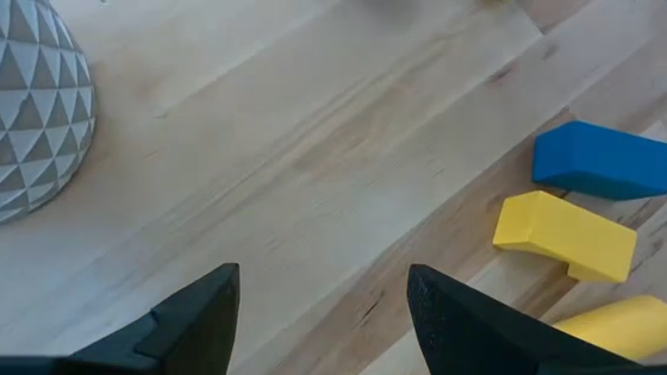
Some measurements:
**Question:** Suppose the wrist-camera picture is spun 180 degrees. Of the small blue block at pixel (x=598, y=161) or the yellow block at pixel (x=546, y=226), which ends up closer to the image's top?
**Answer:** the yellow block

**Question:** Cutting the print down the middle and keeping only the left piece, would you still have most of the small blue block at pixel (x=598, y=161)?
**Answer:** no

